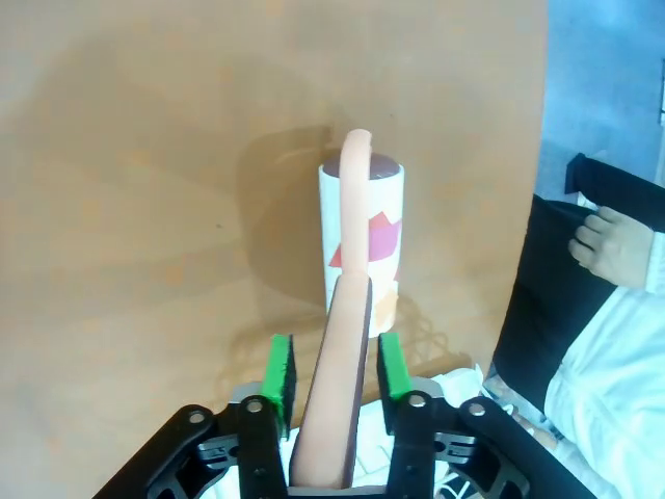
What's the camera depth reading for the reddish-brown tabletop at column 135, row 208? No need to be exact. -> 7 inches.
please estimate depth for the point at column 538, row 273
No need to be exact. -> 23 inches.
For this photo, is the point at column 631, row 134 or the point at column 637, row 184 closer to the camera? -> The point at column 637, row 184.
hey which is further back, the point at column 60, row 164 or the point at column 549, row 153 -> The point at column 549, row 153.
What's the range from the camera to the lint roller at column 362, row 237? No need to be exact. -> 6 inches.
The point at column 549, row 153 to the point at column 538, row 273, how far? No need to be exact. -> 49 inches.
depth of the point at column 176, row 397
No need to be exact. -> 9 inches.
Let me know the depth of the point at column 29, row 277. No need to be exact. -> 6 inches.
